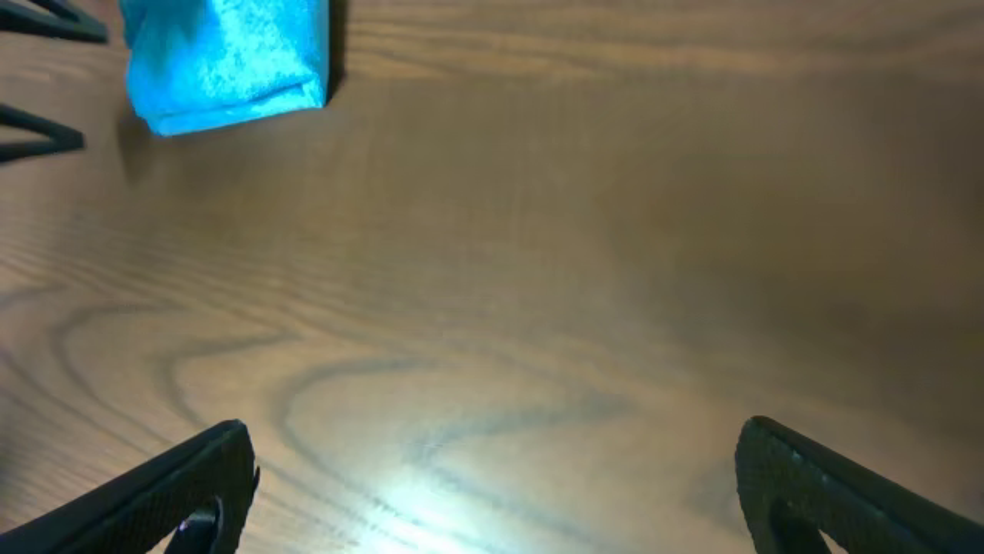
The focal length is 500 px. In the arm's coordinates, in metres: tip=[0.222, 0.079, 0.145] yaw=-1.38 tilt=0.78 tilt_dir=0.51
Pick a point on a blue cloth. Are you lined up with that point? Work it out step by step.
Blue cloth: pixel (231, 54)
Spot straight below the gripper: (587, 442)
Offset right in the picture: about -0.217 m
Offset up in the picture: about 0.243 m
Picture right, in the arm's axes = (cos(yaw), sin(yaw)) = (cos(-1.38), sin(-1.38)) = (0.190, -0.982)
Picture up, in the arm's axes = (-sin(yaw), cos(yaw)) = (0.982, 0.190)
Move = offset right * picture right + offset up * picture up = -0.217 * (0.190, -0.982) + 0.243 * (0.982, 0.190) = (0.197, 0.259) m
New position = tip + move = (0.222, 0.079) + (0.197, 0.259) = (0.419, 0.338) m
Distance to move = sqrt(0.197^2 + 0.259^2) = 0.325 m
Lined up (within 0.02 m)? 0.325 >= 0.02, so no
